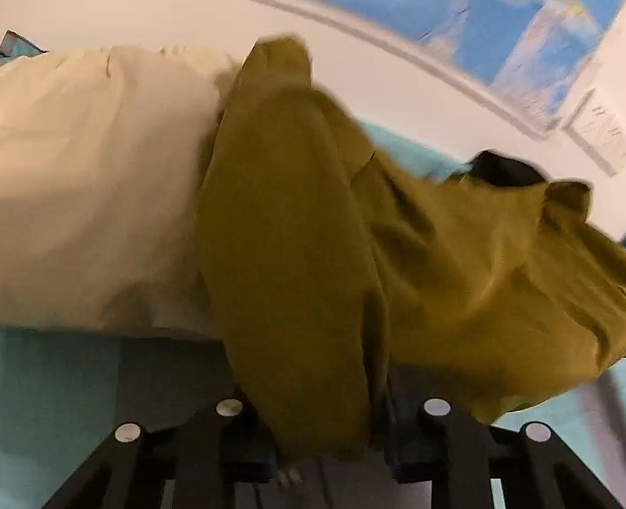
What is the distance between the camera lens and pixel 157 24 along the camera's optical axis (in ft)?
0.80

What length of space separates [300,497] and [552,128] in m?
0.55

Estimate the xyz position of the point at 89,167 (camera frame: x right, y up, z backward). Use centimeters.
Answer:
(-9.9, 3.8, -12.3)

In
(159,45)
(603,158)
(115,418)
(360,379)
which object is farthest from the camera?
(603,158)

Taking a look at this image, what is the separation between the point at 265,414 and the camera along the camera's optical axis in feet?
0.27

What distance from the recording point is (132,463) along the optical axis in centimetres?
5.4

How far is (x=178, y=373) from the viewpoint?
0.15m

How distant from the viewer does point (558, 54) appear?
30.3 centimetres

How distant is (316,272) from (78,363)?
133 millimetres

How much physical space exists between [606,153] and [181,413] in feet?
2.42

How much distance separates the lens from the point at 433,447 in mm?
66

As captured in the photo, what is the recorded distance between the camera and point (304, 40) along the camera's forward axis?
0.946 feet

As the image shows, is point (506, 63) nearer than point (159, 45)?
No

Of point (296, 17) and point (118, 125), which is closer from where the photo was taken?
point (118, 125)

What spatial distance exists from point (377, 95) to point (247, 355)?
0.34 metres

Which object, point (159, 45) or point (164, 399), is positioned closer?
point (164, 399)

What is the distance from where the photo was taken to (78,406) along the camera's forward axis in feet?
0.39

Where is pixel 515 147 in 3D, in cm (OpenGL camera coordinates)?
(30.1, 16.1, -42.4)

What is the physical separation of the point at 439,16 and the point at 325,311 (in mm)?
349

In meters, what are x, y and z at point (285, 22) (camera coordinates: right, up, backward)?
(-0.029, 0.222, -0.271)

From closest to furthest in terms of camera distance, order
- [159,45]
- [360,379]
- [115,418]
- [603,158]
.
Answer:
[360,379] < [115,418] < [159,45] < [603,158]

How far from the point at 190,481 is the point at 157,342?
0.401ft

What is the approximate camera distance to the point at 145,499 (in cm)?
5.2
